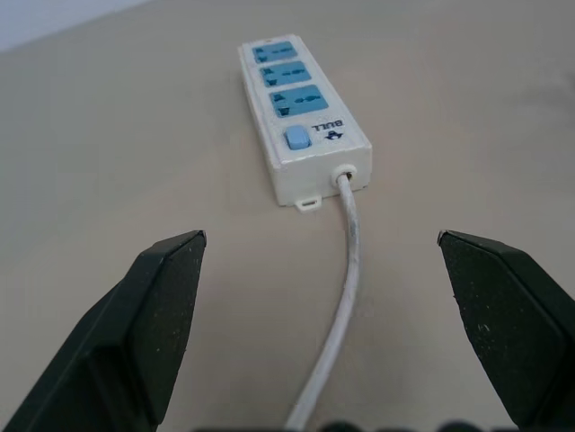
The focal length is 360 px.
Query: Work out how far the surface at (x=352, y=385) is from the surface at (x=365, y=268).
Result: 5.5 cm
Query: closer to camera: the surface at (x=365, y=268) or the surface at (x=352, y=385)?
Result: the surface at (x=352, y=385)
Query: depth of the surface at (x=274, y=157)
Result: 18.9 cm
Query: camera to the surface at (x=368, y=353) distance pls
Result: 14.5 cm
Query: Say which is more distant from the camera: the surface at (x=277, y=133) or the surface at (x=521, y=314).
Result: the surface at (x=277, y=133)
Query: Based on this photo, what's the distance between the surface at (x=521, y=314) and the surface at (x=274, y=157)?
Result: 14.1 cm
Query: Need depth of the surface at (x=340, y=103) from the camera.
Result: 21.3 cm
Query: What is the true 3D distance from the surface at (x=277, y=133) to the surface at (x=340, y=103)?
Result: 4.6 cm
